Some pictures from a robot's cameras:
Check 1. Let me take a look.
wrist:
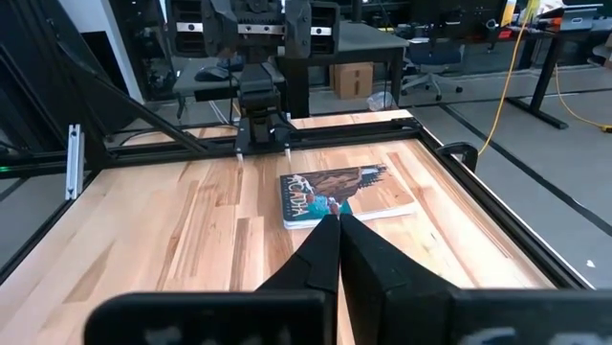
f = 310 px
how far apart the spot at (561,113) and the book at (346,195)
about 3159 millimetres
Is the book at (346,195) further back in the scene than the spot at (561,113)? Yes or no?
no
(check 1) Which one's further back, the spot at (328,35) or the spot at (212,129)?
the spot at (212,129)
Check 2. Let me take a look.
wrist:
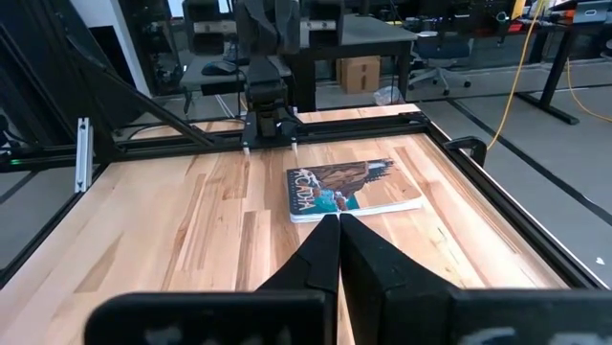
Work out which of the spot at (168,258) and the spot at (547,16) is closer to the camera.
the spot at (168,258)
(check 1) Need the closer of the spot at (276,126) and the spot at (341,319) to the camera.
the spot at (341,319)
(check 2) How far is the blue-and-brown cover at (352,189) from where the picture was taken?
about 542 millimetres
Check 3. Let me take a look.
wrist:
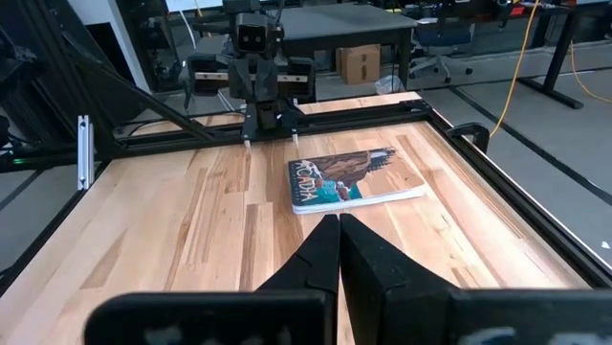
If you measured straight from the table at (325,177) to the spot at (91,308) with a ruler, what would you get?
about 377 millimetres
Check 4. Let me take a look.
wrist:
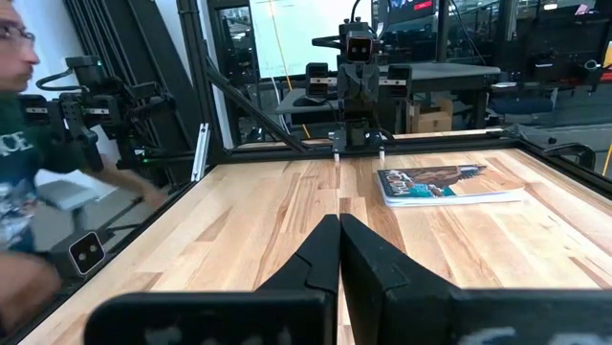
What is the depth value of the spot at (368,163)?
about 691 millimetres
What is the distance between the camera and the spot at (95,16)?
about 2378 millimetres
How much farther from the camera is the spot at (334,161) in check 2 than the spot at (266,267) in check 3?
228 millimetres
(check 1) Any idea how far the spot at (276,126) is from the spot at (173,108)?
about 2945 millimetres
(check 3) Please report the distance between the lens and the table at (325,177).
about 551 millimetres
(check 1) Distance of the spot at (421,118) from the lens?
about 2798 millimetres
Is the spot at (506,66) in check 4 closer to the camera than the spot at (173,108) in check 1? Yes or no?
yes
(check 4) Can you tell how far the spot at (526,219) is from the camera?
about 431 millimetres
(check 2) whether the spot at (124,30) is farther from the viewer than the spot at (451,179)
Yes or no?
yes
